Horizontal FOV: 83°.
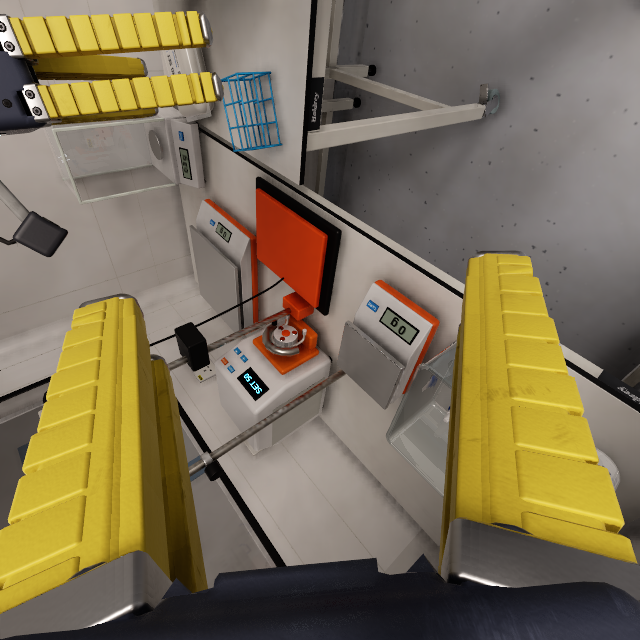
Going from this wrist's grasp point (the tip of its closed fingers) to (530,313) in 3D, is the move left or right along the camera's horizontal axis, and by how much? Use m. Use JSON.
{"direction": "right", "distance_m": 0.062}

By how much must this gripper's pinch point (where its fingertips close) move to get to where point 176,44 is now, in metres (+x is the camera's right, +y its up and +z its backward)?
(-0.081, 0.165, -0.069)

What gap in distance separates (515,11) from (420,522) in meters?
1.604

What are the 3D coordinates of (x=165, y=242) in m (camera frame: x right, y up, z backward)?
(-0.673, 0.337, -1.566)

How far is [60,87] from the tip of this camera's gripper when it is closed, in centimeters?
20.3

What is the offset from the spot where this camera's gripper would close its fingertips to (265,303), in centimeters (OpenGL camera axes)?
(-18.4, 5.7, -110.6)

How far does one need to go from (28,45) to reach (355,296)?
0.714 meters

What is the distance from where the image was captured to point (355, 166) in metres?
1.893

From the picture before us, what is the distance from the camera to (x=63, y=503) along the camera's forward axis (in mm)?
65

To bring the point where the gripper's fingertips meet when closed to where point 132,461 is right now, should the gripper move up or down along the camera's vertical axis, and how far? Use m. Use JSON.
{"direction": "down", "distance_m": 0.029}

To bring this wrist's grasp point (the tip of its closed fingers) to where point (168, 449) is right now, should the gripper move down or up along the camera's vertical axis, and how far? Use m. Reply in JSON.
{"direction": "down", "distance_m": 0.041}

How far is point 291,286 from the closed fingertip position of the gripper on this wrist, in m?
0.865

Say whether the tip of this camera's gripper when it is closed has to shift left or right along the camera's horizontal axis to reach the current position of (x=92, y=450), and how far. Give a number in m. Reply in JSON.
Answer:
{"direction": "left", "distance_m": 0.042}

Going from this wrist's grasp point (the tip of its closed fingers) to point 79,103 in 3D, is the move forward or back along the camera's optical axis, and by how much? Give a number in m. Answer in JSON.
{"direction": "forward", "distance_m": 0.065}

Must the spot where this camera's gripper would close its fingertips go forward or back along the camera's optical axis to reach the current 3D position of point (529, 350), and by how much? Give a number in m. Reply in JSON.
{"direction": "back", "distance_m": 0.062}

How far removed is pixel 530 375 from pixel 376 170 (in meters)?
1.897

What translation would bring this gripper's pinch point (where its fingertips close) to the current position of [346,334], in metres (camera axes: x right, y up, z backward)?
(0.063, -0.032, -0.638)

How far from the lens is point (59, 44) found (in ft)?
0.651

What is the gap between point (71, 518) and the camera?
6.3 centimetres

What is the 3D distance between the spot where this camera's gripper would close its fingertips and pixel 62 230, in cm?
21.2
